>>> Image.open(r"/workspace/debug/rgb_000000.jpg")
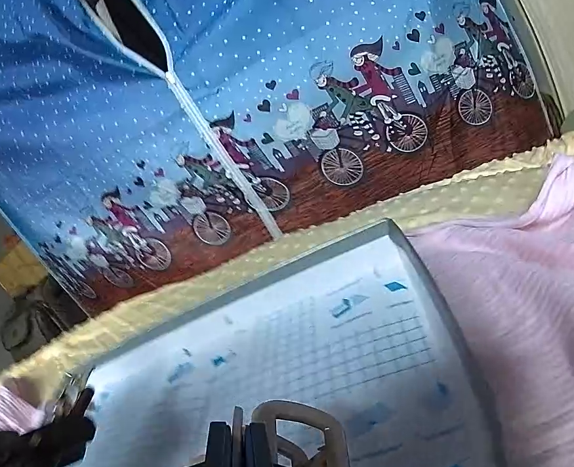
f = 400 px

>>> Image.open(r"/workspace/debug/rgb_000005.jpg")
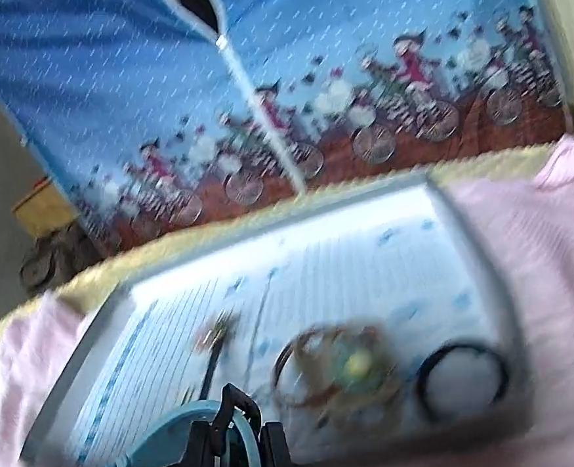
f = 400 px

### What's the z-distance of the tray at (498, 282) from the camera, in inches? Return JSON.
{"result_in": 8.0}

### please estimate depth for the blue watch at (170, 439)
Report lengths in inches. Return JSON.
{"result_in": 4.8}

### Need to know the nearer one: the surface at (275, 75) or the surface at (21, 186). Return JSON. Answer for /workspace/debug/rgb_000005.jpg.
{"result": "surface at (275, 75)"}

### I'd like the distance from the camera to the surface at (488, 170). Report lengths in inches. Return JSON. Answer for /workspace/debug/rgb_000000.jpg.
{"result_in": 16.6}

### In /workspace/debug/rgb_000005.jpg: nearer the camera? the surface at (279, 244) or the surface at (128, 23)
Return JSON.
{"result": "surface at (279, 244)"}

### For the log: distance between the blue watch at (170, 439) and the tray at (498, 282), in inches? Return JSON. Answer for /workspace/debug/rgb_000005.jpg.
{"result_in": 7.3}

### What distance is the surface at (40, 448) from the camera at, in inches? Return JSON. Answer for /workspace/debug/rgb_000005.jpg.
{"result_in": 9.8}

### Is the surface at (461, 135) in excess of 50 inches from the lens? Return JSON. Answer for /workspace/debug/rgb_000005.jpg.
{"result": false}

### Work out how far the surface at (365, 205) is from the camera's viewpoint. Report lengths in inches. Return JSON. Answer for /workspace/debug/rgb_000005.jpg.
{"result_in": 14.5}

